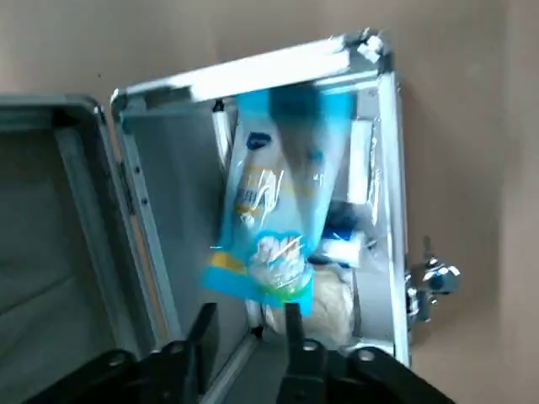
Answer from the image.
Which way should I jog the tool to line it up with the long teal-blue swab packet at (274,203), left or right? Tell me briefly.

Right, no doubt.

How far is the long teal-blue swab packet at (274,203) from the tool's pointing line, up or down, in the wrist camera image, in cm? A rough figure will do. Answer in a sentence.

Nudge it 4cm up.

From the wrist camera, does the white roll at (323,308) show up left or right of the gripper? Tell me briefly.

Right, no doubt.

what depth is the white roll at (323,308) at
Report lengths in cm. A rough figure will do. Answer in a sentence.

That's 29cm.

How far is the long teal-blue swab packet at (274,203) in front of your fingers, counting only the gripper's forward direction, in cm? A rough figure will do. Tell me briefly.

12cm forward.

